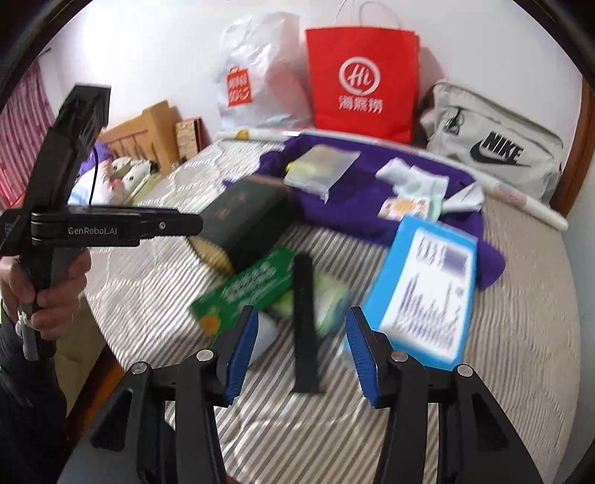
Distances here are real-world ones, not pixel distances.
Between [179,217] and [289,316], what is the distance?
13.1 centimetres

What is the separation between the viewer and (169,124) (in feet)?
2.531

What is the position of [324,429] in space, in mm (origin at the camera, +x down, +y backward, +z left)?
(149, -152, -19)

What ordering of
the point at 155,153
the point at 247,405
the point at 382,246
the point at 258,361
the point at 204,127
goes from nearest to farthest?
the point at 247,405
the point at 258,361
the point at 382,246
the point at 204,127
the point at 155,153

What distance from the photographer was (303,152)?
1.346 feet

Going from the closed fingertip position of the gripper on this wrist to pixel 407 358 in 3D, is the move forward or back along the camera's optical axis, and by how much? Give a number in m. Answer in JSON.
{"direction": "back", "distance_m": 0.057}

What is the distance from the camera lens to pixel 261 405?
0.169 meters

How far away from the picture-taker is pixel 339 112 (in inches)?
17.31

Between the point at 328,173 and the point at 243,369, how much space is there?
29.1 centimetres

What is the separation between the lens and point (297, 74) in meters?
0.428

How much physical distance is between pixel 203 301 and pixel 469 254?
259mm

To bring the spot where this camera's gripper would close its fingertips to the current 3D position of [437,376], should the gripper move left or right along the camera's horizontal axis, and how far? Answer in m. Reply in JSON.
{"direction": "right", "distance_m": 0.050}

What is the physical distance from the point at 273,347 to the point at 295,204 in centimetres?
17.3

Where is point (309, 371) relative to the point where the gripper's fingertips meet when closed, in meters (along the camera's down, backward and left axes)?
(0.064, -0.048, -0.006)

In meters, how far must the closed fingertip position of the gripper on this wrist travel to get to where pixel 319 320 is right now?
0.070

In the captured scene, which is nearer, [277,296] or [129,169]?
[277,296]

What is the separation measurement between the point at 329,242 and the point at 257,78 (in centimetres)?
40.5

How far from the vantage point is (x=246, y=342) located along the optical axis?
0.303 ft

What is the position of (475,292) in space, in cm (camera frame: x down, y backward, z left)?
(4.6, -21.2, -20.6)

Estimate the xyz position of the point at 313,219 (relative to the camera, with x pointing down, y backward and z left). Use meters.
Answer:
(-0.042, -0.291, -0.014)

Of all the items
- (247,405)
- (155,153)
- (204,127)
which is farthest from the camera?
(155,153)

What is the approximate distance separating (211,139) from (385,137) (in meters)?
0.713

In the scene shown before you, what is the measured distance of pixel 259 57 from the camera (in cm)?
36.1

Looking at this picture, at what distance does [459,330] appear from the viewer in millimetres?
135

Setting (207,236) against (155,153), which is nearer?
(207,236)

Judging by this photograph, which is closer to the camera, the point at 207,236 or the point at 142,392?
the point at 142,392

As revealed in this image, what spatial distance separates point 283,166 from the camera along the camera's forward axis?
37.2 cm
